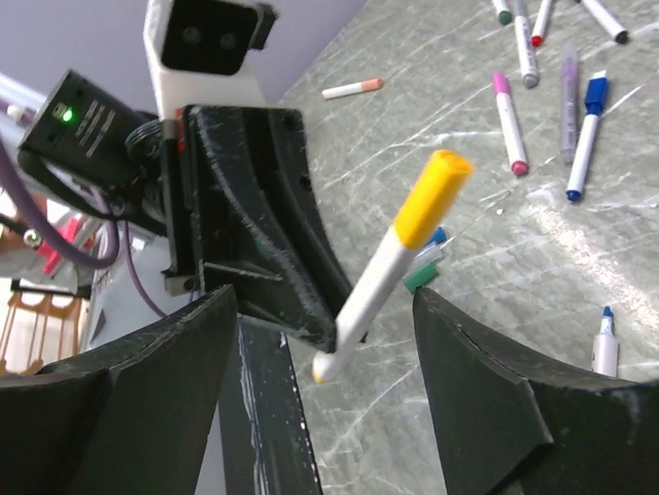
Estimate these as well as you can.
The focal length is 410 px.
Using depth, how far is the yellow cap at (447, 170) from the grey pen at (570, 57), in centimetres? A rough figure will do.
33

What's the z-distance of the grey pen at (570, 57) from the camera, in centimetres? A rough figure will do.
35

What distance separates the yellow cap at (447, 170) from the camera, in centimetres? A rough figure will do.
11

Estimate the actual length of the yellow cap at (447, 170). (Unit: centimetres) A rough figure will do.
3

